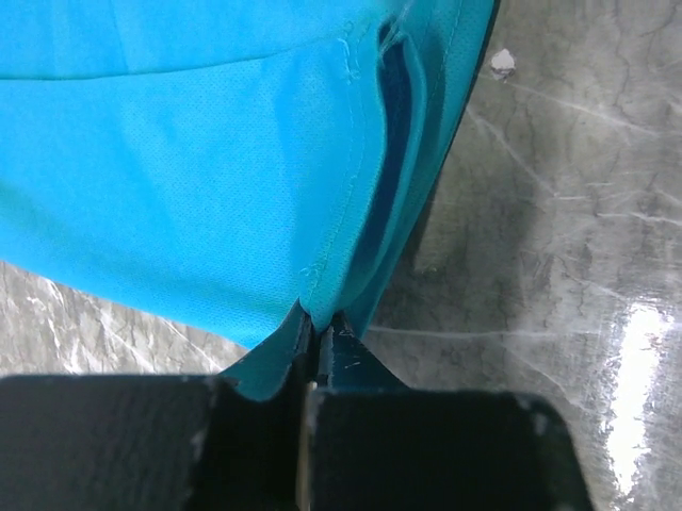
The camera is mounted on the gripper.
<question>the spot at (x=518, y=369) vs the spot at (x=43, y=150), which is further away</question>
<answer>the spot at (x=43, y=150)</answer>
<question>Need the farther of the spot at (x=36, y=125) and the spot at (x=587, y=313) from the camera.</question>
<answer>the spot at (x=36, y=125)</answer>
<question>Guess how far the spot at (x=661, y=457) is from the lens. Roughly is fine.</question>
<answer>12 centimetres</answer>
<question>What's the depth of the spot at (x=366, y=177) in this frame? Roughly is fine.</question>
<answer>14 centimetres</answer>
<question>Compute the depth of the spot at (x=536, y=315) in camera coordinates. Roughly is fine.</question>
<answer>13 centimetres</answer>
